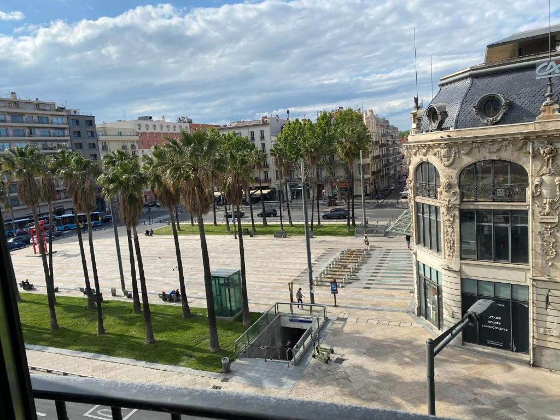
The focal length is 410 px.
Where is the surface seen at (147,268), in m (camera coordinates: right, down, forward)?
(-13.73, 6.05, 42.94)

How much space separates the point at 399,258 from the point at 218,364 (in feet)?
75.8

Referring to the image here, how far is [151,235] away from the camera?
61.4m

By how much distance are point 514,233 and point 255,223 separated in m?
46.9

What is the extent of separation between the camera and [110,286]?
37688 mm

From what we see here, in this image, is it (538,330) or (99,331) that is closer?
(538,330)

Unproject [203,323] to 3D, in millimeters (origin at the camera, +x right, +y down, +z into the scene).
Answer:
(-4967, 7388, 26891)

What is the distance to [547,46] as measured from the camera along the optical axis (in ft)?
80.6

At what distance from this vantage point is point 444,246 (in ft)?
72.2

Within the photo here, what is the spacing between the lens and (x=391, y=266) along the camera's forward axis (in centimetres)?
3697

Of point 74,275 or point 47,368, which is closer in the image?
point 47,368

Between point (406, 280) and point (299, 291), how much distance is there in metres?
9.86

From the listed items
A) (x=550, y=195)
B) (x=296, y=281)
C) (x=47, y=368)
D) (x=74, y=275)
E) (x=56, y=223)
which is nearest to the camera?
(x=550, y=195)

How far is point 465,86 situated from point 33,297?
37.3 m

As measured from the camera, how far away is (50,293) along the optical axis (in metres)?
27.4

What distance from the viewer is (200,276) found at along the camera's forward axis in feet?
127

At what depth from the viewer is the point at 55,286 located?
1516 inches

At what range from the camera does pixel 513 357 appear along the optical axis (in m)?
20.4

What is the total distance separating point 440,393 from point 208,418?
62.8 feet

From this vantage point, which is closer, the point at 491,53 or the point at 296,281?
the point at 491,53

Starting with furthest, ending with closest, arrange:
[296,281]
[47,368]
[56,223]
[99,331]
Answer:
[56,223] → [296,281] → [99,331] → [47,368]

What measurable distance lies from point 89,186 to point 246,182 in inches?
449

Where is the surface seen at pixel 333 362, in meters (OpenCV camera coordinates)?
(2.75, 7.81, 21.09)
